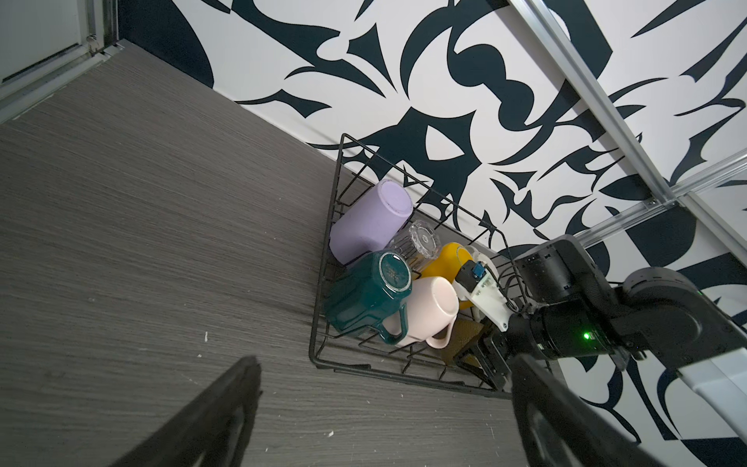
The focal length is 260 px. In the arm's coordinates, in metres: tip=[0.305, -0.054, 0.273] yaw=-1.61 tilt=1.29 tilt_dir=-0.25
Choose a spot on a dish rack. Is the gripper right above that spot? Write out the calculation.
Dish rack: pixel (362, 355)
Going straight down, the gripper lands at: (220, 446)
Offset right in the picture: about 0.151 m
Offset up in the picture: about 0.102 m
Picture right, in the arm's axes = (cos(yaw), sin(yaw)) = (cos(-1.61), sin(-1.61)) = (-0.039, -0.999)
Picture up, in the arm's axes = (-sin(yaw), cos(yaw)) = (0.999, -0.039)
Move = offset right * picture right + offset up * picture up = 0.151 * (-0.039, -0.999) + 0.102 * (0.999, -0.039) = (0.096, -0.155) m
New position = tip + move = (0.305, -0.054) + (0.096, -0.155) = (0.401, -0.209) m
Length of the move = sqrt(0.096^2 + (-0.155)^2) = 0.182 m
Lined up (within 0.02 m)? 0.182 >= 0.02, so no
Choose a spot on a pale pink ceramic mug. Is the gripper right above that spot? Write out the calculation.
Pale pink ceramic mug: pixel (432, 302)
Going straight down, the gripper lands at: (220, 446)
Offset right in the picture: about 0.177 m
Offset up in the picture: about 0.134 m
Picture right, in the arm's axes = (cos(yaw), sin(yaw)) = (cos(-1.61), sin(-1.61)) = (-0.039, -0.999)
Picture up, in the arm's axes = (-sin(yaw), cos(yaw)) = (0.999, -0.039)
Move = offset right * picture right + offset up * picture up = 0.177 * (-0.039, -0.999) + 0.134 * (0.999, -0.039) = (0.127, -0.182) m
New position = tip + move = (0.305, -0.054) + (0.127, -0.182) = (0.432, -0.236) m
Length of the move = sqrt(0.127^2 + (-0.182)^2) = 0.222 m
Lined up (within 0.02 m)? 0.222 >= 0.02, so no
